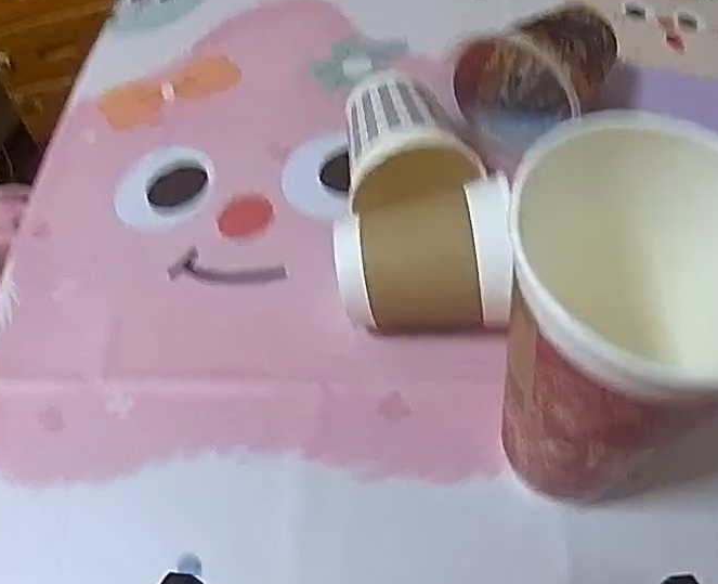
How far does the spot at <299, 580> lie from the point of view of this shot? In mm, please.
Close to 292 millimetres.
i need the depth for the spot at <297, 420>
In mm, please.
Maybe 336 millimetres.
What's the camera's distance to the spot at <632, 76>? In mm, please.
Somewhere near 461 millimetres.
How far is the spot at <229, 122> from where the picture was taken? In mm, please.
The spot at <229, 122> sits about 463 millimetres away.
